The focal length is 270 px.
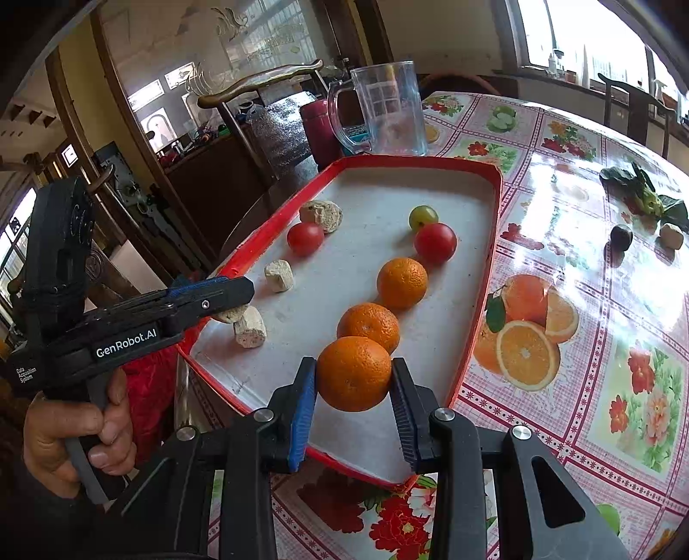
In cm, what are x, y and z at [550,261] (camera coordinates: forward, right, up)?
(17.3, 16.5, 2.9)

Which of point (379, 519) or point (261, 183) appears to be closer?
point (379, 519)

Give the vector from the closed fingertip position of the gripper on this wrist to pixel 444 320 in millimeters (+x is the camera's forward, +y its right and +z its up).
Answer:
(37, 60, 21)

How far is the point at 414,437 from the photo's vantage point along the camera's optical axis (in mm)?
72

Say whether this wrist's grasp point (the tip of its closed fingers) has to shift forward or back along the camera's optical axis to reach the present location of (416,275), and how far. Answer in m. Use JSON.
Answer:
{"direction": "forward", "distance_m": 0.036}

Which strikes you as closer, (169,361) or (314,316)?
(314,316)

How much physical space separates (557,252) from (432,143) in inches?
10.71

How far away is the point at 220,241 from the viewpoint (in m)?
1.151

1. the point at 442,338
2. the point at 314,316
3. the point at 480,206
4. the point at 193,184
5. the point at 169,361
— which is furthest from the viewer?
the point at 193,184

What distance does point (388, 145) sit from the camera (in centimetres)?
30.2

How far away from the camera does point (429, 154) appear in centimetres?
34.3

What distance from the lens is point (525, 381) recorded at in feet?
0.412

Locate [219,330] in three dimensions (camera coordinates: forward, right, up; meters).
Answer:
(0.209, -0.115, -0.030)

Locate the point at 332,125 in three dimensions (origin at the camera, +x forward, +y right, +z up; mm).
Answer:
(295, -25, 224)

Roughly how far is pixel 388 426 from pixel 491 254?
12.6cm

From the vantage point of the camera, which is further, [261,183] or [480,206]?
[261,183]

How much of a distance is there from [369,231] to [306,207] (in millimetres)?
65

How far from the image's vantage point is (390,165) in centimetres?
29.7

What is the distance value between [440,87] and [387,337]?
6.156 feet

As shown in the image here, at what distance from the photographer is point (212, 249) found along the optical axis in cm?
114.5

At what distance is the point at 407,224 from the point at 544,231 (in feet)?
0.443

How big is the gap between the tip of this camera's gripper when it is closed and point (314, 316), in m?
0.075

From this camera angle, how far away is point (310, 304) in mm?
204

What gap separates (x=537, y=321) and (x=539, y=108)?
17.11 inches

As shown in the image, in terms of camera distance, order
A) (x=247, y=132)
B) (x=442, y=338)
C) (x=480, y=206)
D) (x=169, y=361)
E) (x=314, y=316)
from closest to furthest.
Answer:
(x=442, y=338) < (x=314, y=316) < (x=480, y=206) < (x=169, y=361) < (x=247, y=132)

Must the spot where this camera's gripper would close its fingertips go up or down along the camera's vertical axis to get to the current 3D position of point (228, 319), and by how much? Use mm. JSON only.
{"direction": "up", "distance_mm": 21}

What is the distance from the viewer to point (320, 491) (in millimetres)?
116
